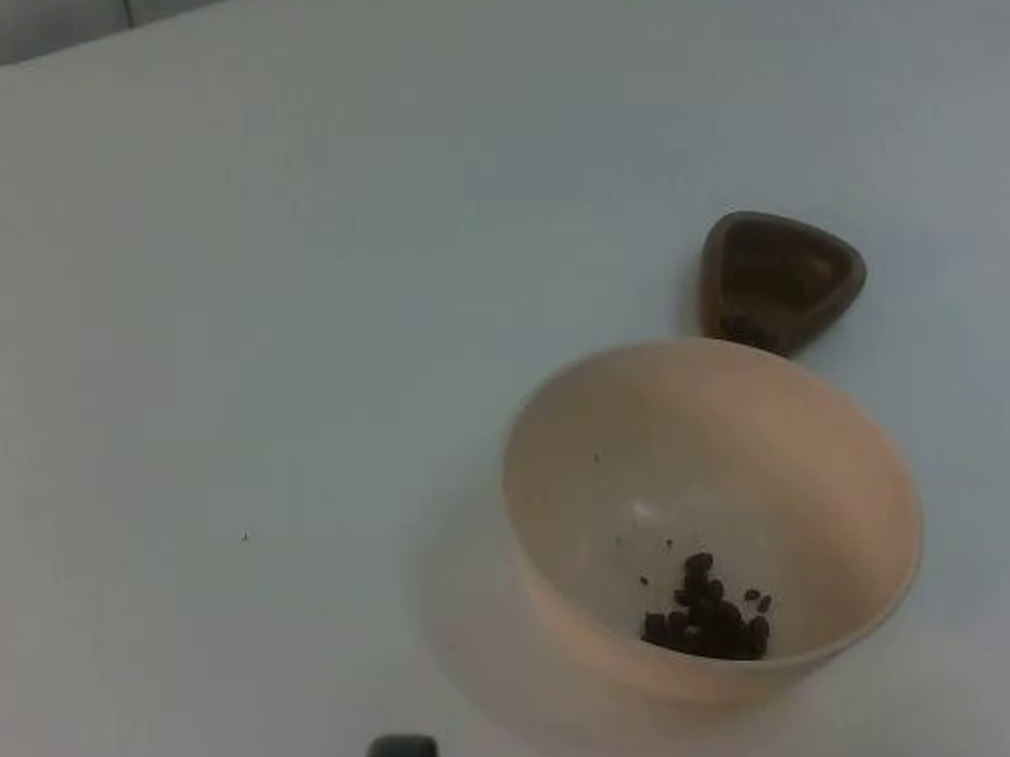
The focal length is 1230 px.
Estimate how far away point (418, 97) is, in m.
0.692
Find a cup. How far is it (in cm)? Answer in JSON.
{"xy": [778, 278], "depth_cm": 58.3}
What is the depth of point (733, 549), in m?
0.488
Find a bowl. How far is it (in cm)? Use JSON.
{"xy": [709, 519], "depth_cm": 49.6}
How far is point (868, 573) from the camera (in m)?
0.441
